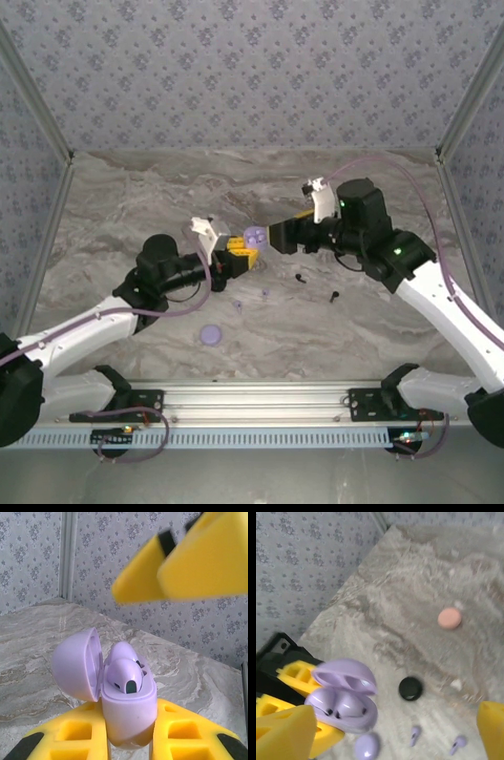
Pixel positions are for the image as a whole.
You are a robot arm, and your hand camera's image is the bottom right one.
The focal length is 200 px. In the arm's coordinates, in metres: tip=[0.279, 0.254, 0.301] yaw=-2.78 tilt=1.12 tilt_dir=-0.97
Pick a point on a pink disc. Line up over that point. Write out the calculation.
Pink disc: at (449, 618)
Going straight down, the gripper lands at: (480, 757)
Gap right in the picture ~ 0.004 m
Gap up in the picture ~ 0.253 m
Picture right, in the arm's axes = (cos(yaw), sin(yaw)) = (cos(-2.78), sin(-2.78)) = (-0.935, -0.354)
Picture up, in the arm's axes = (-sin(yaw), cos(yaw)) = (0.354, -0.935)
Move = gap right * picture right + gap up * picture up = 0.004 * (-0.935, -0.354) + 0.253 * (0.354, -0.935) = (0.086, -0.238) m
New position = tip + move = (0.279, 0.254) + (0.086, -0.238) = (0.365, 0.016) m
Distance to move = sqrt(0.086**2 + (-0.238)**2) = 0.253 m
Already lined up (within 0.02 m)? 0.253 >= 0.02, so no
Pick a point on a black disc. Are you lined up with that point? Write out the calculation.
Black disc: at (410, 688)
Going straight down, the gripper lands at: (480, 757)
Gap right in the picture ~ -0.096 m
Gap up in the picture ~ 0.120 m
Picture right, in the arm's axes = (cos(yaw), sin(yaw)) = (cos(-2.78), sin(-2.78)) = (-0.935, -0.354)
Picture up, in the arm's axes = (-sin(yaw), cos(yaw)) = (0.354, -0.935)
Move = gap right * picture right + gap up * picture up = -0.096 * (-0.935, -0.354) + 0.120 * (0.354, -0.935) = (0.132, -0.078) m
New position = tip + move = (0.279, 0.254) + (0.132, -0.078) = (0.411, 0.176) m
Distance to move = sqrt(0.132**2 + (-0.078)**2) = 0.153 m
Lined up (within 0.02 m)? 0.153 >= 0.02, so no
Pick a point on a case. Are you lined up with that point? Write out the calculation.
Case: at (357, 722)
Going straight down, the gripper lands at: (480, 757)
Gap right in the picture ~ -0.036 m
Gap up in the picture ~ 0.003 m
Picture right, in the arm's axes = (cos(yaw), sin(yaw)) = (cos(-2.78), sin(-2.78)) = (-0.935, -0.354)
Picture up, in the arm's axes = (-sin(yaw), cos(yaw)) = (0.354, -0.935)
Move = gap right * picture right + gap up * picture up = -0.036 * (-0.935, -0.354) + 0.003 * (0.354, -0.935) = (0.035, 0.010) m
New position = tip + move = (0.279, 0.254) + (0.035, 0.010) = (0.314, 0.264) m
Distance to move = sqrt(0.035**2 + 0.010**2) = 0.036 m
Lined up (within 0.02 m)? 0.036 >= 0.02, so no
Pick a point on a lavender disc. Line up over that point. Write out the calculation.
Lavender disc: at (366, 747)
Going straight down, the gripper lands at: (480, 757)
Gap right in the picture ~ -0.198 m
Gap up in the picture ~ 0.026 m
Picture right, in the arm's axes = (cos(yaw), sin(yaw)) = (cos(-2.78), sin(-2.78)) = (-0.935, -0.354)
Picture up, in the arm's axes = (-sin(yaw), cos(yaw)) = (0.354, -0.935)
Move = gap right * picture right + gap up * picture up = -0.198 * (-0.935, -0.354) + 0.026 * (0.354, -0.935) = (0.194, 0.046) m
New position = tip + move = (0.279, 0.254) + (0.194, 0.046) = (0.473, 0.300) m
Distance to move = sqrt(0.194**2 + 0.046**2) = 0.199 m
Already lined up (within 0.02 m)? 0.199 >= 0.02, so no
